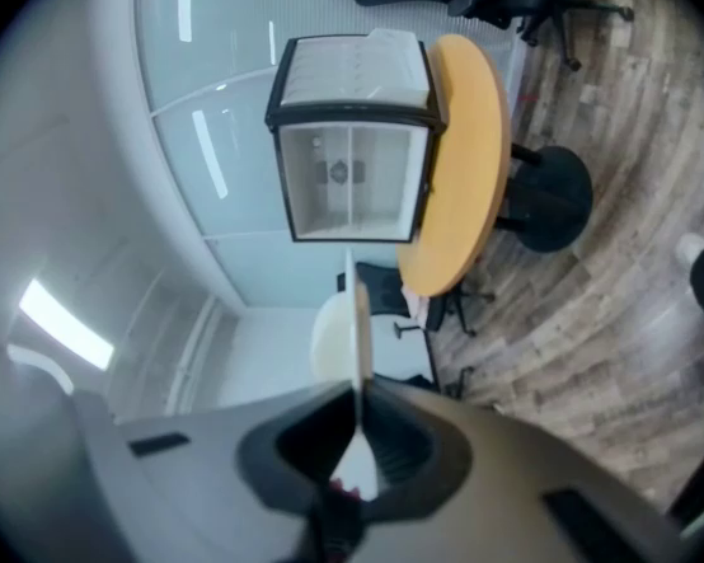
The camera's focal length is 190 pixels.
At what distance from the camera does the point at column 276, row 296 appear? Roughly 2088 millimetres
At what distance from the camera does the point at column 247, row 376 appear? Roughly 1804 millimetres
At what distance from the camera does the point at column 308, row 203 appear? Roughly 736 millimetres
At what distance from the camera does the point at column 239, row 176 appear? Roughly 1112 millimetres
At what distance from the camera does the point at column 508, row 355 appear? Roughly 915 millimetres
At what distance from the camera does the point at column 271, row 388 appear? Roughly 1729 millimetres
